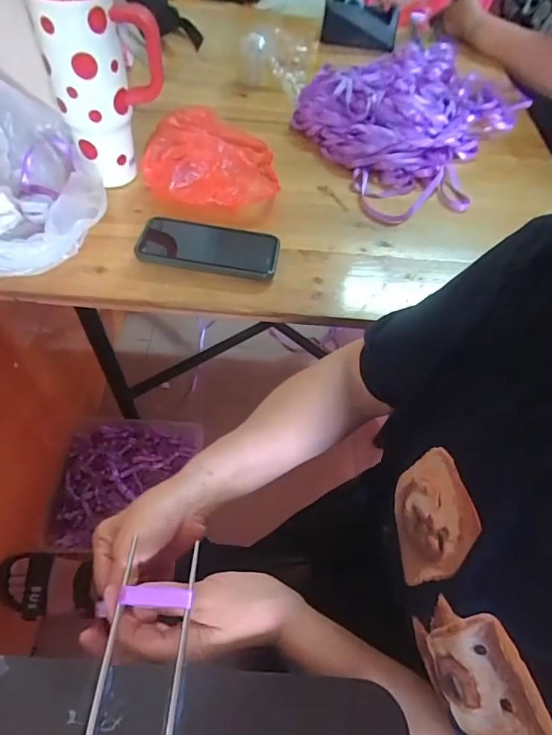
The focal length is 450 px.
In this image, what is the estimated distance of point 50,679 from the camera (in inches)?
11.49

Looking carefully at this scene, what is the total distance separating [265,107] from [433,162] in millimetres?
290

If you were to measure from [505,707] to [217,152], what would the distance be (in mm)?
605

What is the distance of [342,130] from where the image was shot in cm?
65.9

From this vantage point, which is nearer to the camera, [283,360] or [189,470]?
[189,470]

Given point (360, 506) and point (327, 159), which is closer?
point (360, 506)

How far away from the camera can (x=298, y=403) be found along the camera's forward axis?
0.441 m

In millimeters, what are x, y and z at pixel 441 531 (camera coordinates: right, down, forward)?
(120, 119, 325)

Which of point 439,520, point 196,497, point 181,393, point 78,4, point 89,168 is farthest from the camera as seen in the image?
point 181,393

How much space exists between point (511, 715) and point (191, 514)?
0.817 ft

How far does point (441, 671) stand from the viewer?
299mm

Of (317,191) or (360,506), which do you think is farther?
(317,191)

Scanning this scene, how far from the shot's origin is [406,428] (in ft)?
1.320

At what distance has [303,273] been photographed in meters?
0.542

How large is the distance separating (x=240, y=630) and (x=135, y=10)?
22.94 inches

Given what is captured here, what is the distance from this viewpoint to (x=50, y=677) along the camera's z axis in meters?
0.292

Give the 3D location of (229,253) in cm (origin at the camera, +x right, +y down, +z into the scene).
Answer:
(-5.4, -13.3, 52.1)

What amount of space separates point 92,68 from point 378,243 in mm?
381

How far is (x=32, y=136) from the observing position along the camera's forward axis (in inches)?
22.86

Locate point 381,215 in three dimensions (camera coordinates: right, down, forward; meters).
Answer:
(0.144, -0.208, 0.611)

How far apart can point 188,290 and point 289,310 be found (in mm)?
118

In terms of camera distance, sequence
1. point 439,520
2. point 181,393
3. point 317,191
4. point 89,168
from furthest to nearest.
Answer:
point 181,393, point 317,191, point 89,168, point 439,520

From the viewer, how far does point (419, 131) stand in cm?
67.0
